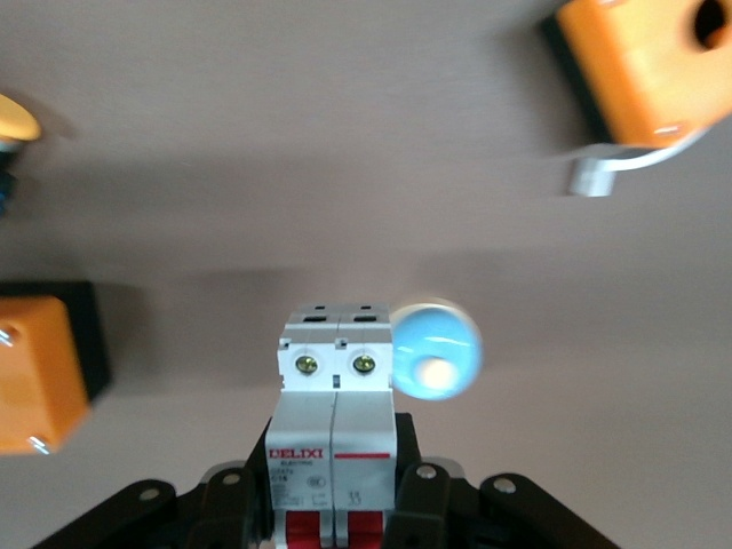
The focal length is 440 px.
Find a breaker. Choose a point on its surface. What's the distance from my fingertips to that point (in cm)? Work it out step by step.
Where the fingertips would meet: pixel (339, 437), depth: about 16.4 cm
Breaker: pixel (332, 434), depth: about 11.6 cm
Ahead = object depth - fingertip depth = 11.6 - 16.4 = -4.8 cm
Right of the fingertips: about 0.1 cm
Down from the fingertips: about -1.8 cm
Distance = sqrt(ahead^2 + right^2 + down^2) = sqrt((-4.8)^2 + 0.1^2 + (-1.8)^2) = 5.1 cm
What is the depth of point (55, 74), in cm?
23.9
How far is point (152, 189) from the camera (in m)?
0.26
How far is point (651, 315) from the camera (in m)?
0.29
